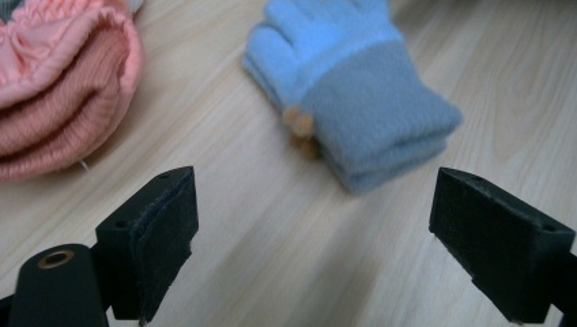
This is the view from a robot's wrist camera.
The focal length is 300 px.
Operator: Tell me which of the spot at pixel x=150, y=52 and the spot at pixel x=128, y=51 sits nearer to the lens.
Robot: spot at pixel x=128, y=51
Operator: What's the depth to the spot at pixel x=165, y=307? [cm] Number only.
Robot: 11.5
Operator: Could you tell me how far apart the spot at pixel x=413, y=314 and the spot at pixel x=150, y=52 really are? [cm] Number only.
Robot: 19.5
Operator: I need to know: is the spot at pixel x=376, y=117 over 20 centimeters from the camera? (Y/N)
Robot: N
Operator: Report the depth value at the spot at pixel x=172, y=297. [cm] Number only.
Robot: 11.6
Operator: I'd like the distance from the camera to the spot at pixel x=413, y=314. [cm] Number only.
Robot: 11.7
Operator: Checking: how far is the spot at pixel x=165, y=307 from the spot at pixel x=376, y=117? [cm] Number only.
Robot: 11.7
